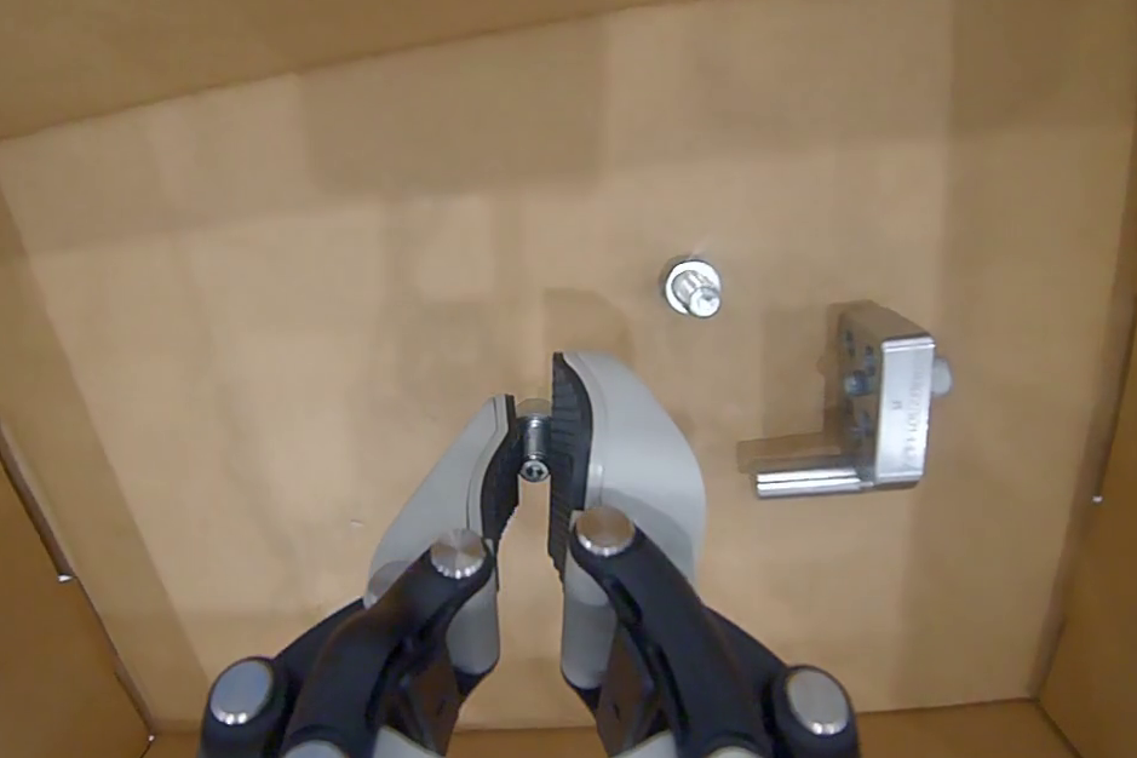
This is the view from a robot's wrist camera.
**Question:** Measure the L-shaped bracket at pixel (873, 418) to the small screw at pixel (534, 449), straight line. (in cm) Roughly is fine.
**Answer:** 7 cm

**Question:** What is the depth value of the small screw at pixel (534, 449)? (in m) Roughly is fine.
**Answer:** 0.12 m

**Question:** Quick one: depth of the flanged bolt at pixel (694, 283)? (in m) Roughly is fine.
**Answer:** 0.13 m

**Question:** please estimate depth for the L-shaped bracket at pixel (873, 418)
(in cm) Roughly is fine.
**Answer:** 12 cm

